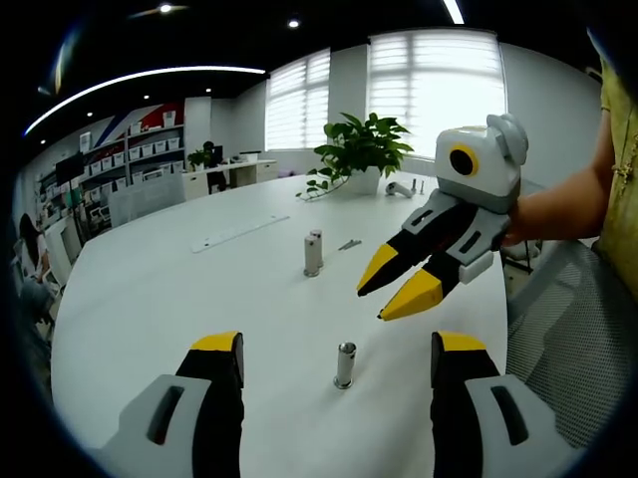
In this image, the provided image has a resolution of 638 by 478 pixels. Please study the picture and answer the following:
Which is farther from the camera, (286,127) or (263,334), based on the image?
(286,127)

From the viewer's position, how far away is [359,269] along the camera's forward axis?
359mm

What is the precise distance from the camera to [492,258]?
0.13m

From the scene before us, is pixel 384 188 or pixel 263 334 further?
pixel 384 188

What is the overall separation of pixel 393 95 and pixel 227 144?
4.24 m

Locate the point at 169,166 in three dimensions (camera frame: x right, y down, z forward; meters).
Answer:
(-3.548, -1.636, 3.284)

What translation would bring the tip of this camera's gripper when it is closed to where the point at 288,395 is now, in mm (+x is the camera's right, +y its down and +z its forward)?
(-47, 85, 40)

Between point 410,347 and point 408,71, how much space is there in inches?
109.24

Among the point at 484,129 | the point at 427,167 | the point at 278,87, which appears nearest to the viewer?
the point at 484,129

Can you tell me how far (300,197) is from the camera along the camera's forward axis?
80.5cm

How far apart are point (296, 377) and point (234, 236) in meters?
0.39

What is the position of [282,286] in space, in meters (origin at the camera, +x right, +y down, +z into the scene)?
(-0.080, 0.067, 0.311)

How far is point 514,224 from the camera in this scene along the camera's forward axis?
5.70 inches

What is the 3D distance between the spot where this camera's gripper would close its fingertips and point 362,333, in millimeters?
131

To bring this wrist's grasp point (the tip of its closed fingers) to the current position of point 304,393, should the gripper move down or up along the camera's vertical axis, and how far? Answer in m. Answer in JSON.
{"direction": "down", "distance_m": 0.084}

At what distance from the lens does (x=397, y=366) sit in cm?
18.7

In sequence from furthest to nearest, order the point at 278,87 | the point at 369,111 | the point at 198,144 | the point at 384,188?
the point at 198,144, the point at 278,87, the point at 369,111, the point at 384,188

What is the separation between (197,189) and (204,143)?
1.44 metres

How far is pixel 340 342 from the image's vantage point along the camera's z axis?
22.0 centimetres

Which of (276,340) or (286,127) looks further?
(286,127)

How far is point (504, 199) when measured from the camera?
0.398ft

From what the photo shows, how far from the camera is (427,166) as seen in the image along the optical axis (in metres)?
2.08

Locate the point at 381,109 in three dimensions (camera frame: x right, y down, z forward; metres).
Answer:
(0.579, -1.661, 2.191)

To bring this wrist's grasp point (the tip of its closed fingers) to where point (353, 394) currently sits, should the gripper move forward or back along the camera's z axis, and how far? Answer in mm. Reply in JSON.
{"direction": "forward", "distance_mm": 44}

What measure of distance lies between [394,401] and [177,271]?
40.9 centimetres

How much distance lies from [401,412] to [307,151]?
344.0 cm

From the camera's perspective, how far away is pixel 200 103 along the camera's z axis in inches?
134.87
